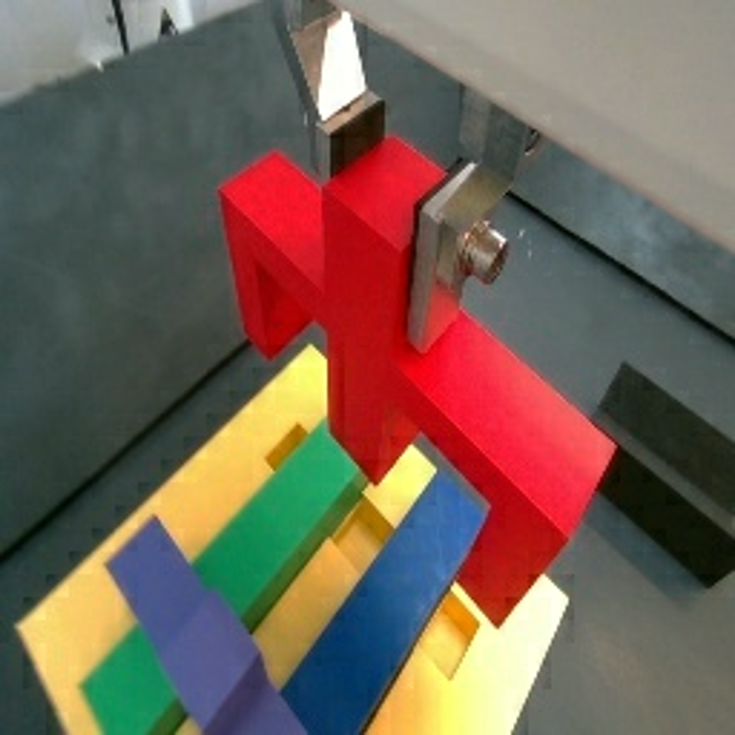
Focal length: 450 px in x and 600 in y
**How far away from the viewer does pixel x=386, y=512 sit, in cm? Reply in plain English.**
The range from the camera to pixel x=386, y=512 is 29.9 cm.

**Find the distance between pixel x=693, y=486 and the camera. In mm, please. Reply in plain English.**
The camera is separated from pixel x=693, y=486 by 377 mm.

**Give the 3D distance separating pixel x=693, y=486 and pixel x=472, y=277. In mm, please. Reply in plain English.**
The Euclidean distance from pixel x=693, y=486 to pixel x=472, y=277 measures 252 mm.

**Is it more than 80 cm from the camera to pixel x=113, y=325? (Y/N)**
N

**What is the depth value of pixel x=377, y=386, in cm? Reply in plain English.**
Pixel x=377, y=386 appears at a camera distance of 15.5 cm.

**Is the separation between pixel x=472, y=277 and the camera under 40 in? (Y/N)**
Y

